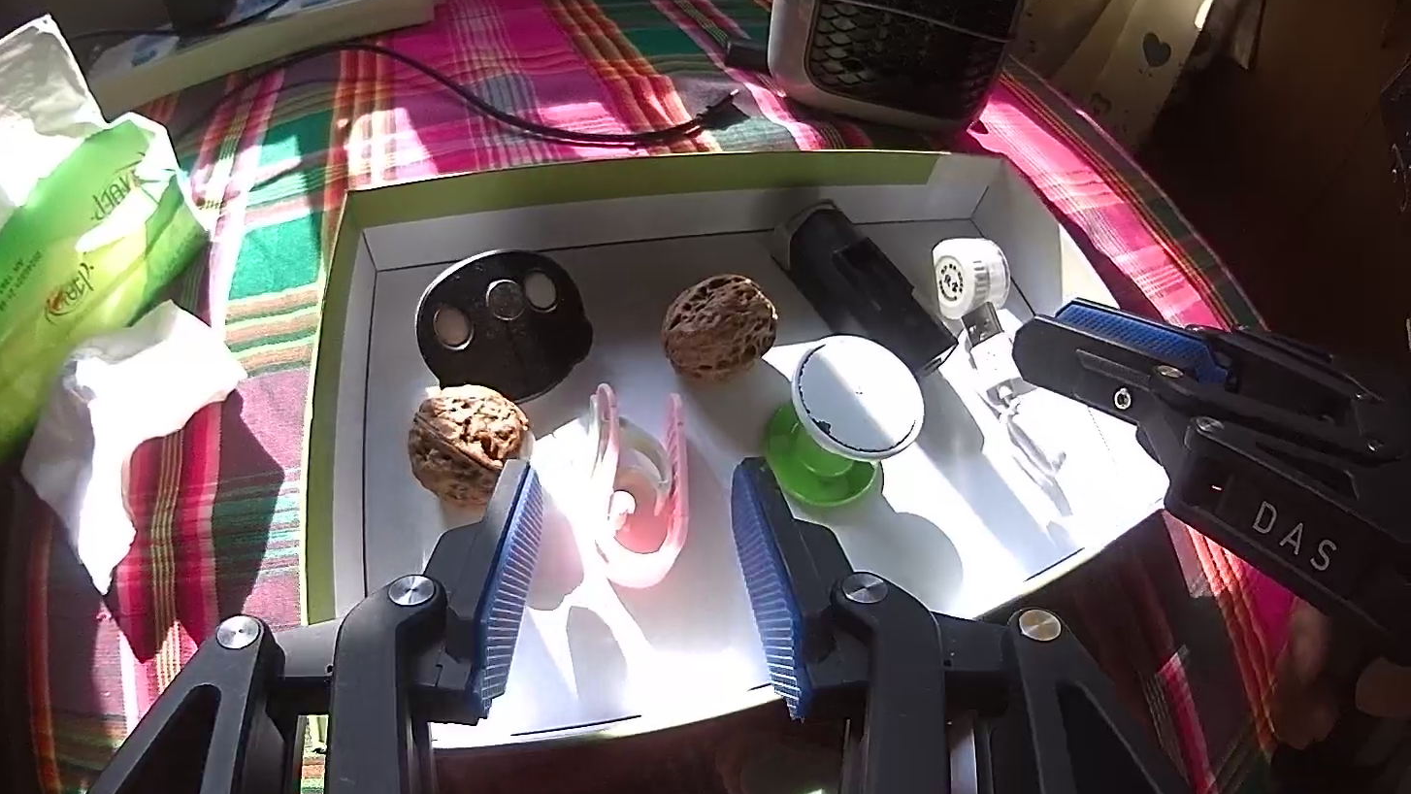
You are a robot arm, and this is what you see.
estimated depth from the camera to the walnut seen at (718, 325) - 149 mm.
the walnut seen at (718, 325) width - 31 mm.
